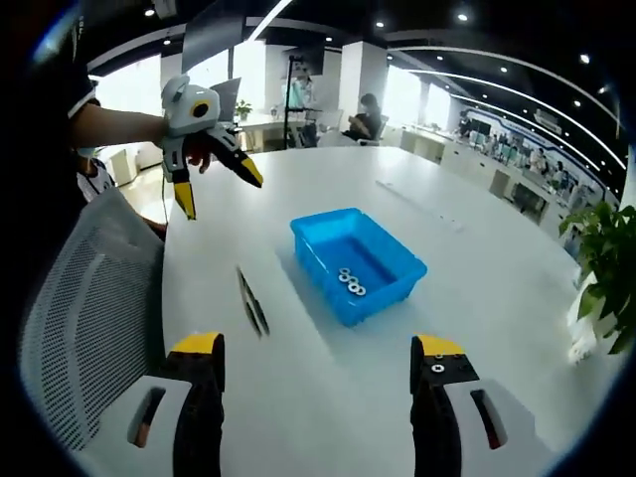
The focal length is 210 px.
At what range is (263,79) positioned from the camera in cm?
261.9

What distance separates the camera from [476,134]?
2.994m

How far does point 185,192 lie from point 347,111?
4.042m

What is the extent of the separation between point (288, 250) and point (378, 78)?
4.499 metres

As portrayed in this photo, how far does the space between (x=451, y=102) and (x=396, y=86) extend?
1907 mm

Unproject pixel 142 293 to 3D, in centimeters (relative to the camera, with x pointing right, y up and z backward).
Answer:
(-26.1, -7.5, -22.0)

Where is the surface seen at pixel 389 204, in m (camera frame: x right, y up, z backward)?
(0.169, 0.095, -0.490)

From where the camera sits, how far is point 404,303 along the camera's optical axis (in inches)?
10.12

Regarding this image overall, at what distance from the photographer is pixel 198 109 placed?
19.7cm

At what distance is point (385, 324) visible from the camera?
231 millimetres

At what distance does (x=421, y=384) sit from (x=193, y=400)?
0.123m

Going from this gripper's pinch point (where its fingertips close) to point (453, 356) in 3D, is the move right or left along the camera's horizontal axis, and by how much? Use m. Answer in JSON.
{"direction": "right", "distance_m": 0.083}

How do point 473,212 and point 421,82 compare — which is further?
point 421,82

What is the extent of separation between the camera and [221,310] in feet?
0.758

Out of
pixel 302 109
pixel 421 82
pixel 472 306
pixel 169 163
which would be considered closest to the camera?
pixel 169 163

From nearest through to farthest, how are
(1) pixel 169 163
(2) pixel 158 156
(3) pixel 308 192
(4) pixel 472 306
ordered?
(1) pixel 169 163 → (4) pixel 472 306 → (3) pixel 308 192 → (2) pixel 158 156

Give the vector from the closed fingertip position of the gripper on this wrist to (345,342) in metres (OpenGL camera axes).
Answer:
(0.024, -0.048, -0.087)

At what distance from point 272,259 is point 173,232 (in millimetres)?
234

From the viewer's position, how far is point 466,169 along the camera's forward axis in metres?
1.970

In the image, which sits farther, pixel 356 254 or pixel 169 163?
pixel 356 254

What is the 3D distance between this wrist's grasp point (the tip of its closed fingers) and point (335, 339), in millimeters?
101

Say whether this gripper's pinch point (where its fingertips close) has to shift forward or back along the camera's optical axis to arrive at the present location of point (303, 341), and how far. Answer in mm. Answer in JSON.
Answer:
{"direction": "forward", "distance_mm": 86}

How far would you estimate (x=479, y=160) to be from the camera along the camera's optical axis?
179.2cm

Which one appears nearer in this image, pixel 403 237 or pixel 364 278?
pixel 364 278

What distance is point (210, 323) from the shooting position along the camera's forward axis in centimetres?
21.4

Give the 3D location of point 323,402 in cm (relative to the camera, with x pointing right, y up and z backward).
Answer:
(0.3, -15.1, -15.6)

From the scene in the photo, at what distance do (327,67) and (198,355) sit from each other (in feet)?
14.485
